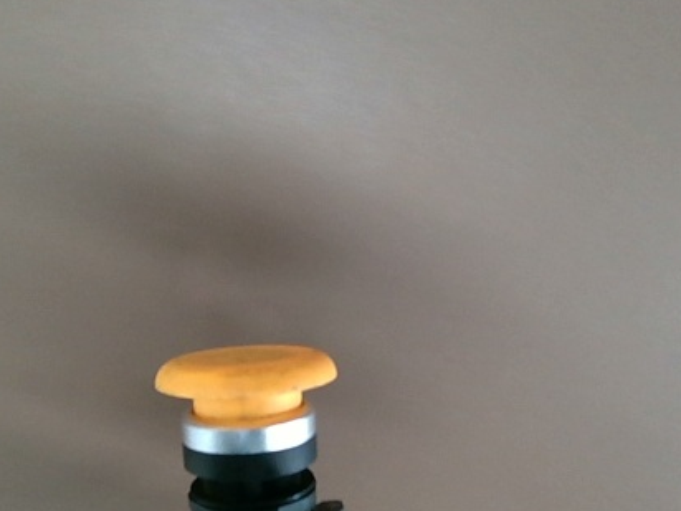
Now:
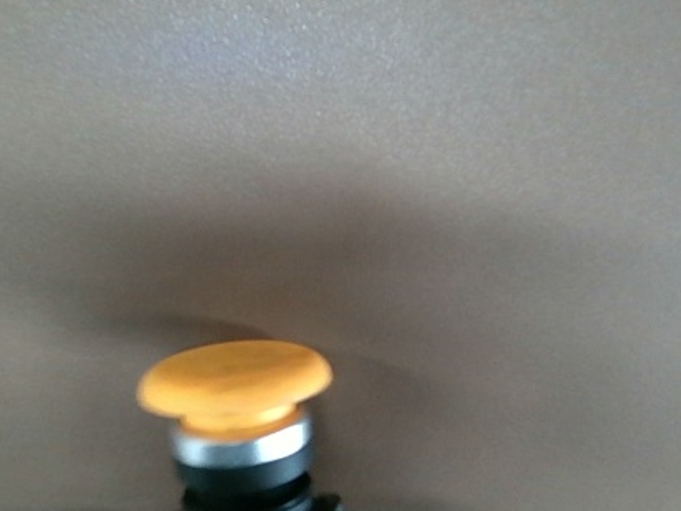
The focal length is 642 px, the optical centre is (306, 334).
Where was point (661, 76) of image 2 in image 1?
[617, 495]
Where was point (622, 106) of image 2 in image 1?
[601, 503]
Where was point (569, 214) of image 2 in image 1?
out of view
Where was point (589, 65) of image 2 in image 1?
[591, 490]
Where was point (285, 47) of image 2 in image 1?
[480, 476]
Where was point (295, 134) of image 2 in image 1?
[477, 504]
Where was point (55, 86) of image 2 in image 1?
[390, 482]
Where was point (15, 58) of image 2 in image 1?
[377, 472]
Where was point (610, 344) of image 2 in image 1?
out of view
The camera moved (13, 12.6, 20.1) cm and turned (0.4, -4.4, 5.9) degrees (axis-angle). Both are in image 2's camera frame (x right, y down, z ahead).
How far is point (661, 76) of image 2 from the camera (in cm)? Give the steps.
Same point in image 1: (617, 495)
Lens distortion: small
Without the rotation = (617, 495) rotated by (-0.4, 4.4, -5.9) degrees = (697, 470)
Disparity in y = 470 − 76 = 394 px
Pixels from centre = 470 − 334 = 136 px
Depth = (focal length × move down − pixels from centre × move ahead) ÷ disparity = (642 × 12.6 − 136 × 20.1) ÷ 394 = (8089.2 − 2733.6) ÷ 394 = 5355.6 ÷ 394 = 13.6 cm
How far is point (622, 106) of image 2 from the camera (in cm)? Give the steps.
Same point in image 1: (601, 503)
Lens distortion: small
Without the rotation = (601, 503) rotated by (-0.4, 4.4, -5.9) degrees = (681, 480)
Disparity in y = 480 − 106 = 374 px
Pixels from centre = 480 − 334 = 146 px
Depth = (focal length × move down − pixels from centre × move ahead) ÷ disparity = (642 × 12.6 − 146 × 20.1) ÷ 374 = (8089.2 − 2934.6) ÷ 374 = 5154.6 ÷ 374 = 13.8 cm
